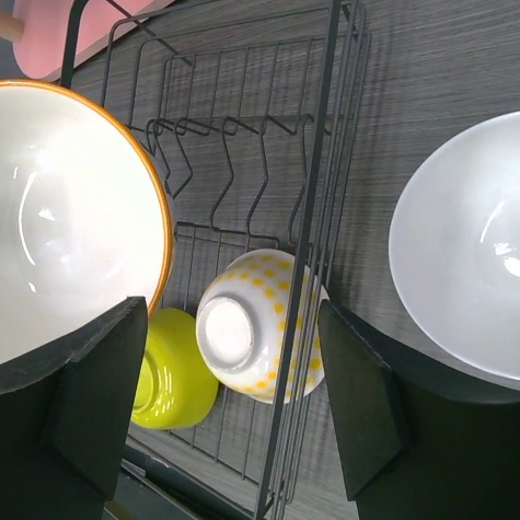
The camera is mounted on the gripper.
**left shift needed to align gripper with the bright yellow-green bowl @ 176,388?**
Yes.

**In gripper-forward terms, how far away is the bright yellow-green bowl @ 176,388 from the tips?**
About 2.3in.

